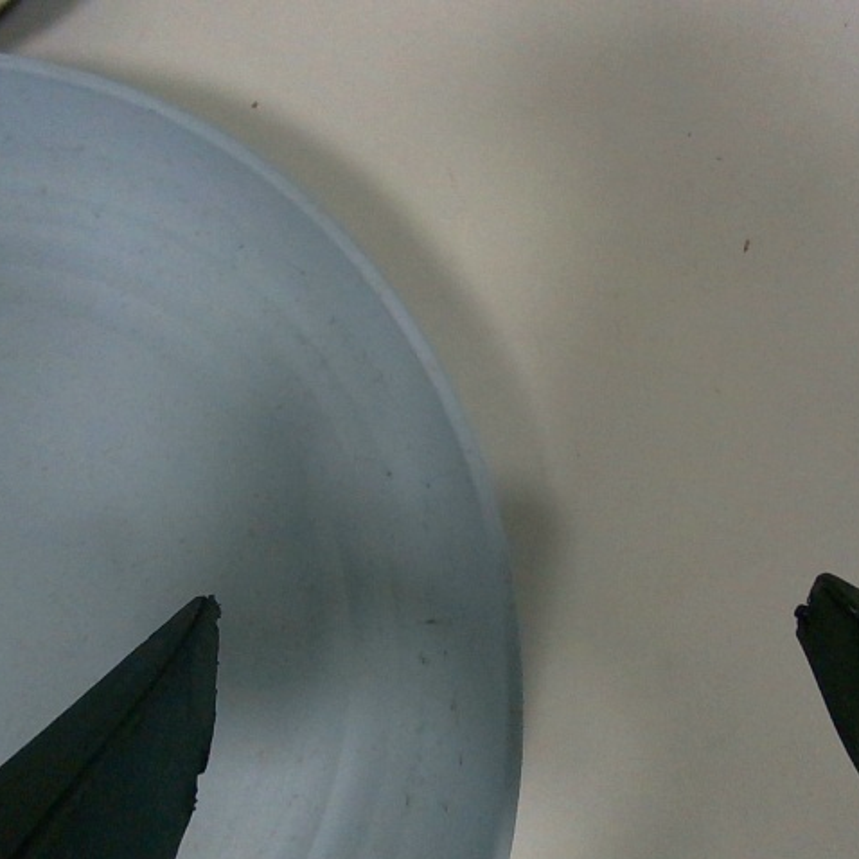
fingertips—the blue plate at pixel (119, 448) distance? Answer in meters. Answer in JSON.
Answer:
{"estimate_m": 0.083}
